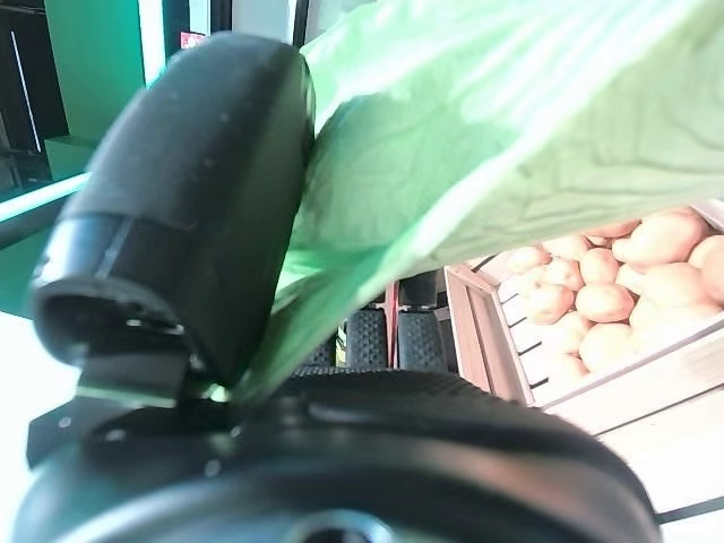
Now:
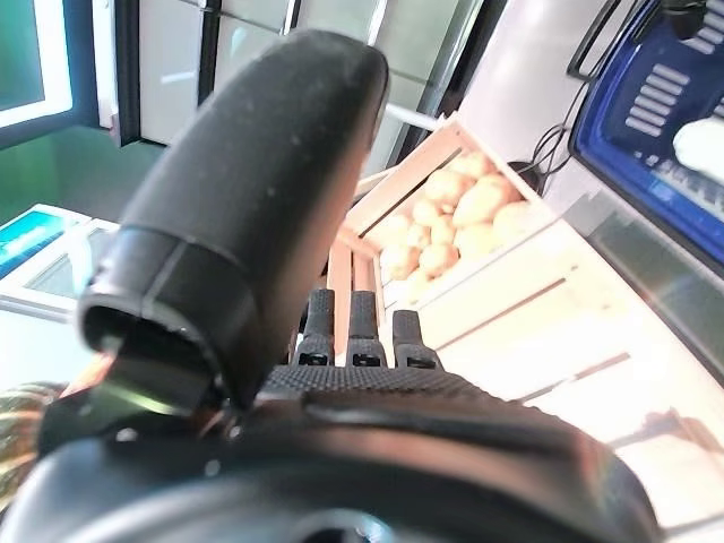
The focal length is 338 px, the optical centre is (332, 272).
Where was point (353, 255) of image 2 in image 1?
[468, 290]
